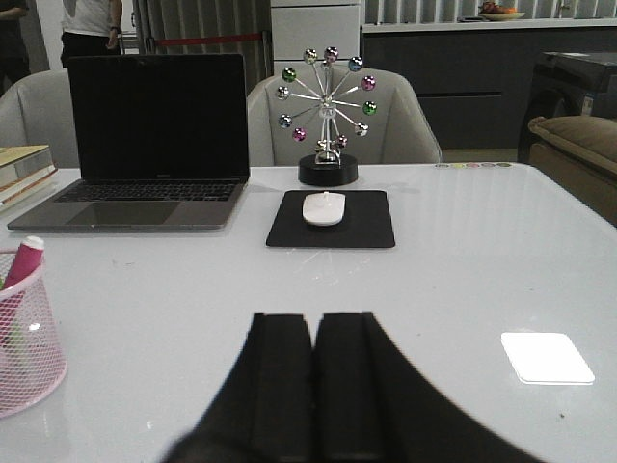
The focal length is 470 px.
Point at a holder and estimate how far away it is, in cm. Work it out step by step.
Pixel: (33, 364)
Endpoints: (33, 272), (33, 404)
Size in the image = 404 − 272 = 132 px
Physical size ≈ 10.4 cm
Depth = focal length × physical size ÷ size in the image = 470 × 10.4 ÷ 132 = 37.0 cm
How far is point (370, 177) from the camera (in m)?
0.83
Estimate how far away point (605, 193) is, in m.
1.22
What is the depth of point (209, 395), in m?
0.37
